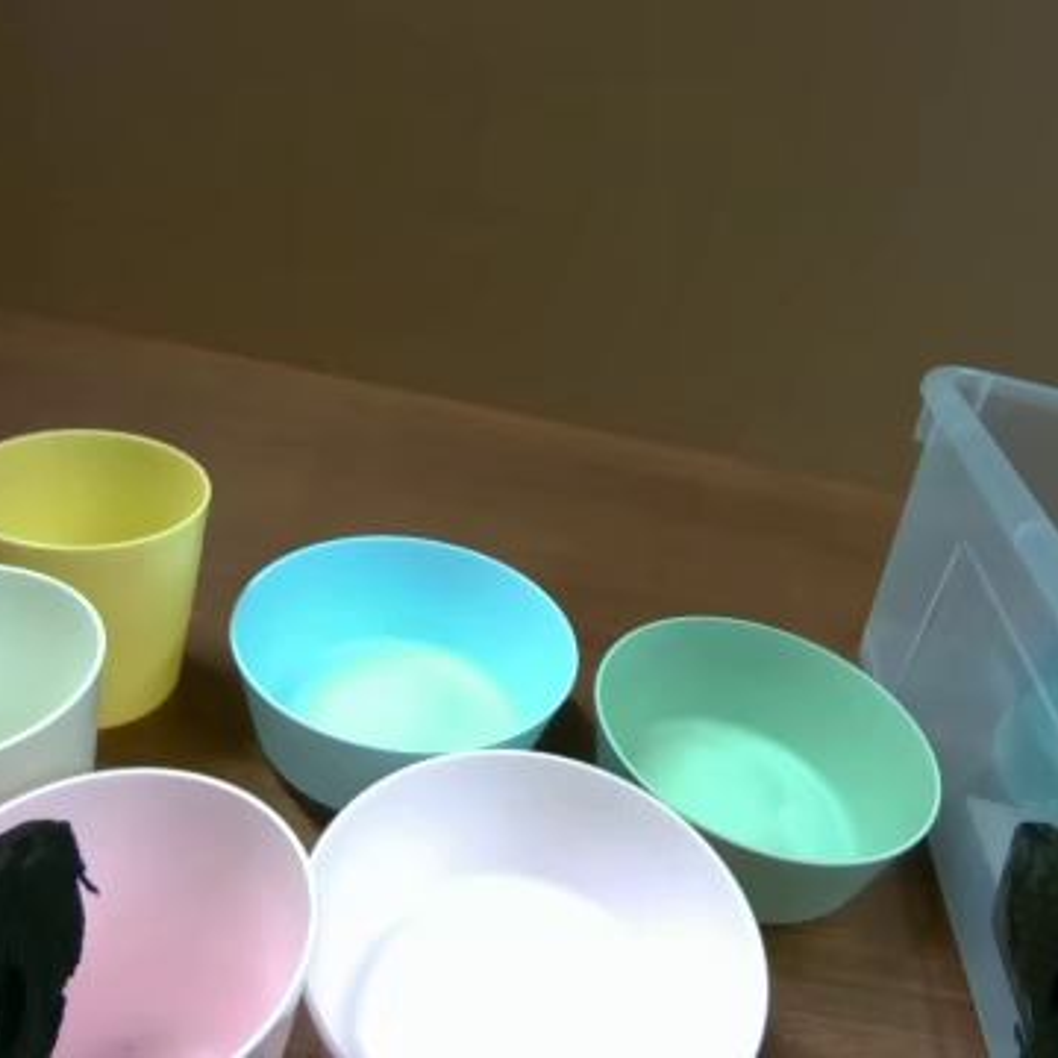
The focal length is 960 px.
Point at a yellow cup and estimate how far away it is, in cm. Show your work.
Position in the image: (77, 501)
Endpoints: (22, 436), (184, 637)
Apparent size = sqrt((184 - 22)**2 + (637 - 436)**2) = 258 px
True size ~ 8.6 cm
Distance from the camera = focal length * true size / apparent size = 960 * 8.6 / 258 = 32.0 cm
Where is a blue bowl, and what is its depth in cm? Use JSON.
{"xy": [404, 645], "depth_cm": 38.8}
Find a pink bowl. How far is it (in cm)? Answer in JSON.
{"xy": [201, 912], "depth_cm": 21.9}
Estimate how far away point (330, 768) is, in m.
0.291
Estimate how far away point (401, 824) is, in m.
0.271
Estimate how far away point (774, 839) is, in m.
0.340
